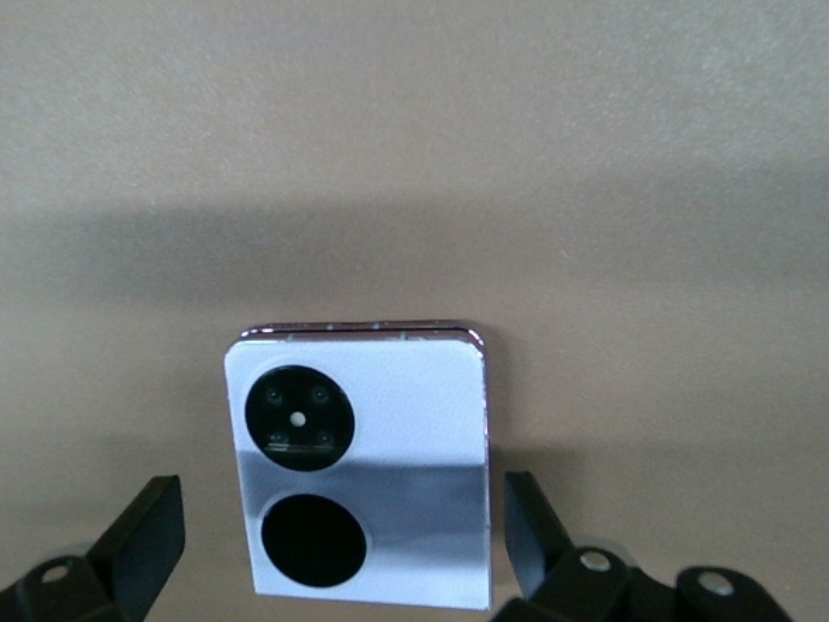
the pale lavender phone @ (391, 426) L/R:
Right.
